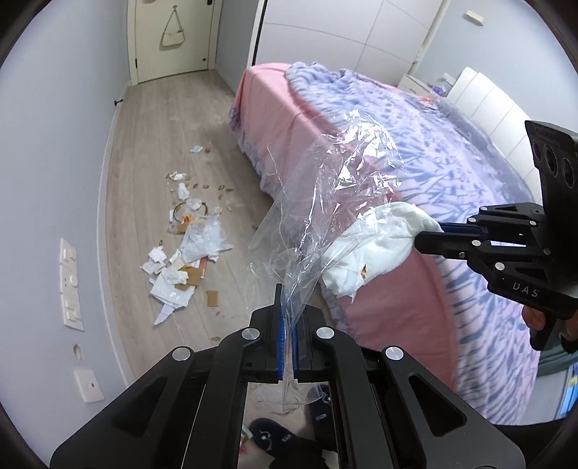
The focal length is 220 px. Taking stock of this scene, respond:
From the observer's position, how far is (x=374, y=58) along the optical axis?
150.0 cm

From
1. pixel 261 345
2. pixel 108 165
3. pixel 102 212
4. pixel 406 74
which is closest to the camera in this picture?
pixel 261 345

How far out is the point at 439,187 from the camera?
56.2cm

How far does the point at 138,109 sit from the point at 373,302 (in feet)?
6.43

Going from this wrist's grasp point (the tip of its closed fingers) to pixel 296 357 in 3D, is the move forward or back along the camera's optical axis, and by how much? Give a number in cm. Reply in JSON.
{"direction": "back", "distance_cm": 5.9}

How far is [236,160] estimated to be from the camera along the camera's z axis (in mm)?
1115

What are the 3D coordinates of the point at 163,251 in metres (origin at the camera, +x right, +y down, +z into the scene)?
(-0.487, 0.068, 0.778)

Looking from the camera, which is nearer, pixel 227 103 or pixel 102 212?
pixel 102 212

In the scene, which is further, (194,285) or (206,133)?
(206,133)

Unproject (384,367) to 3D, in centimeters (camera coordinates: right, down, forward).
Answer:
(3.3, 4.5, 6.0)

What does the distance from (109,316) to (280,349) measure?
818 mm

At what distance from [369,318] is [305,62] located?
5.860ft

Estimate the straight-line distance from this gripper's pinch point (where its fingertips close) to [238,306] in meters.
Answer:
0.67

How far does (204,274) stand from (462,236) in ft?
2.62

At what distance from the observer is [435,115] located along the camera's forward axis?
45.43 inches

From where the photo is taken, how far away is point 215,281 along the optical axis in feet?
2.54

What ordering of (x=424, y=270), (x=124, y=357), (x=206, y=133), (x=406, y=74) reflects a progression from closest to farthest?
(x=424, y=270), (x=124, y=357), (x=206, y=133), (x=406, y=74)

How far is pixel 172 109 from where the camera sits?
129.2 cm

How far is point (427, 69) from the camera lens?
1.60 m

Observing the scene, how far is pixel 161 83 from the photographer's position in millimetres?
1539

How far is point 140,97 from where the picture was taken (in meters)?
1.35

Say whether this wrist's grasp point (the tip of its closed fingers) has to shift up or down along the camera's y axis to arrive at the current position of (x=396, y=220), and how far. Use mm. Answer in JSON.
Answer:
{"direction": "up", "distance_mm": 45}

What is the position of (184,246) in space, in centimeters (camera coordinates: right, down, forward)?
(-38.1, 4.6, 76.7)

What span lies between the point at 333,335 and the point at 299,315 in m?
0.02

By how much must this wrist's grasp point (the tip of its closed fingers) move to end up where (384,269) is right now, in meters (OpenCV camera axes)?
(0.066, -0.011, 0.010)

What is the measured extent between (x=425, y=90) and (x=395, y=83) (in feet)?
1.45
